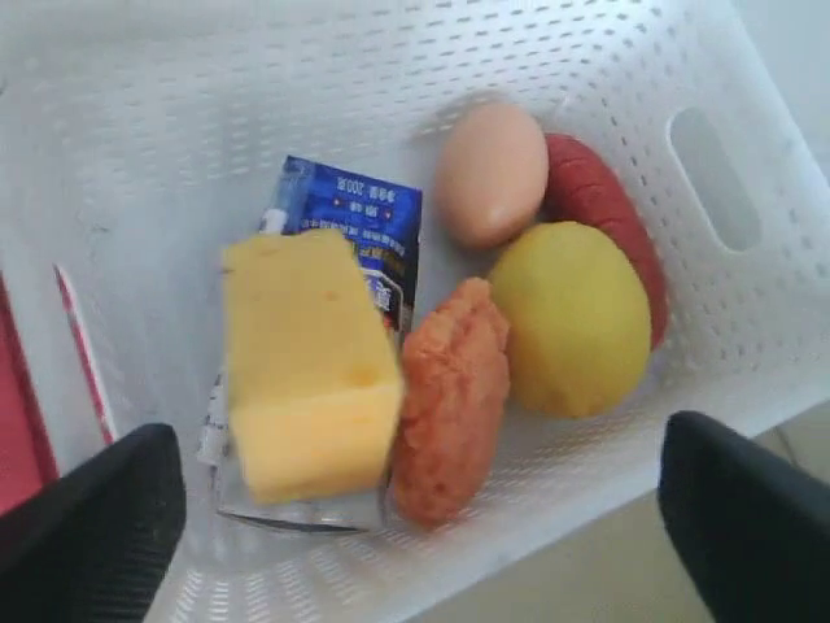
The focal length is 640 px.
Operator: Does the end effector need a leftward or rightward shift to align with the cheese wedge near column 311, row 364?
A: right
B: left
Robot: B
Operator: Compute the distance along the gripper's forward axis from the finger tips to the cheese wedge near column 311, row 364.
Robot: 0.018 m
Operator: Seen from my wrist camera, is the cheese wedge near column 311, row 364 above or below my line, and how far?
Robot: 0.012 m up
